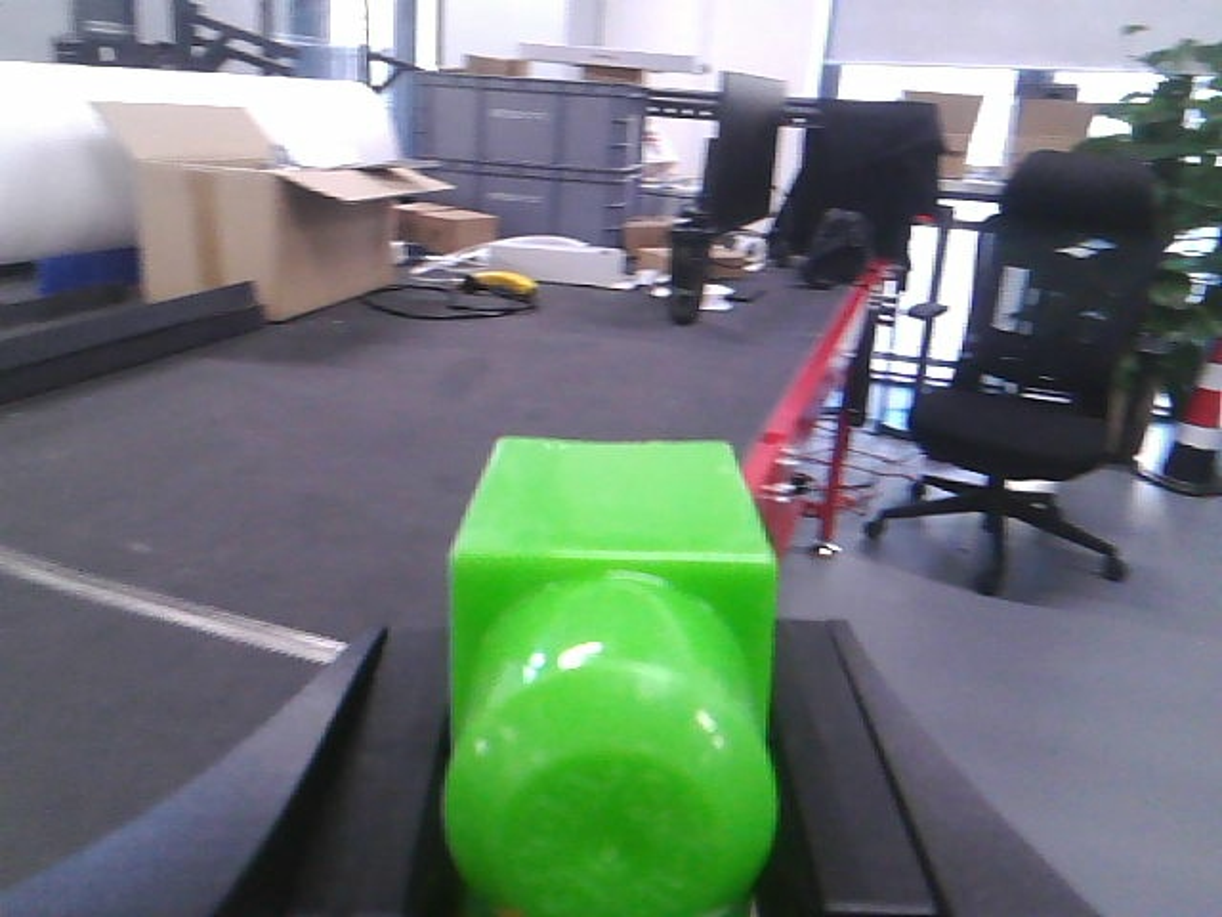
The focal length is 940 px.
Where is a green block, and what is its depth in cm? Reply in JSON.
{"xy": [613, 791], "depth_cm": 7.9}
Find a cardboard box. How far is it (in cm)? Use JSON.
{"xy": [226, 218], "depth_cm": 151.8}
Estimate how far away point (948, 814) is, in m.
0.084
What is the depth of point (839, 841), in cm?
8.2
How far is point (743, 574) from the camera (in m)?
0.095
